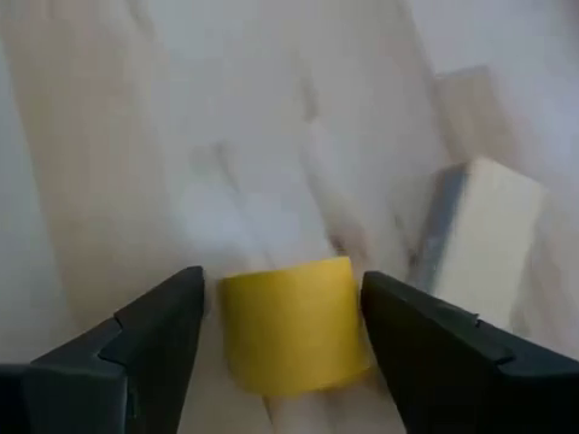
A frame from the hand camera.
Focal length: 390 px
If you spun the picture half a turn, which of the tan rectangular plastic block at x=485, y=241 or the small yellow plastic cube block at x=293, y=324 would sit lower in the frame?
the tan rectangular plastic block
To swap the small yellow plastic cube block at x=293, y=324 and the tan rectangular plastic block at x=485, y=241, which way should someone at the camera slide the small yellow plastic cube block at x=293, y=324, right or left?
right
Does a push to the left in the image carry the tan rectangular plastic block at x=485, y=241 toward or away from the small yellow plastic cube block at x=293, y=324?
toward
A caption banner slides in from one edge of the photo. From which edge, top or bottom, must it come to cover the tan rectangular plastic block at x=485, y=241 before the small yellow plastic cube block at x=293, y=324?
top
